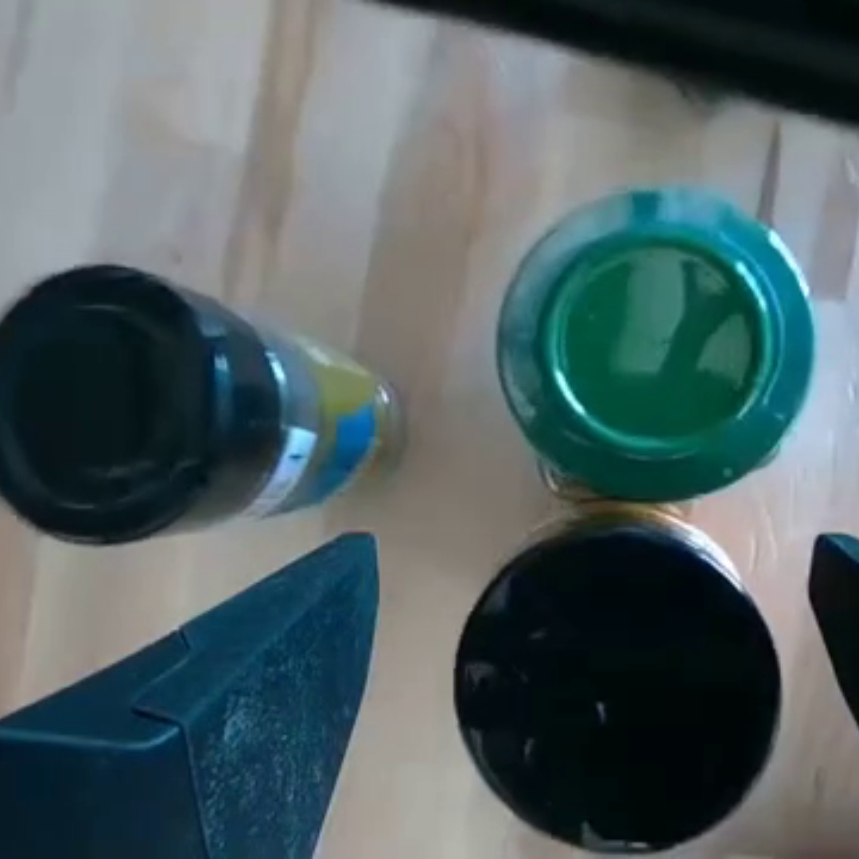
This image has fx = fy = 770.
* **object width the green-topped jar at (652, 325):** 4.3 cm
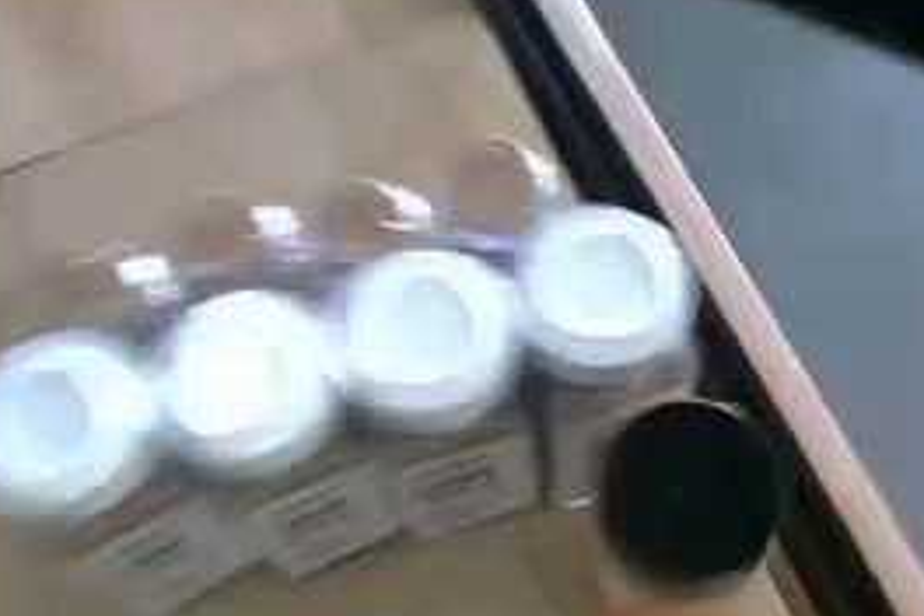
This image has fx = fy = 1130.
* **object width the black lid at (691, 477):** 4.1 cm
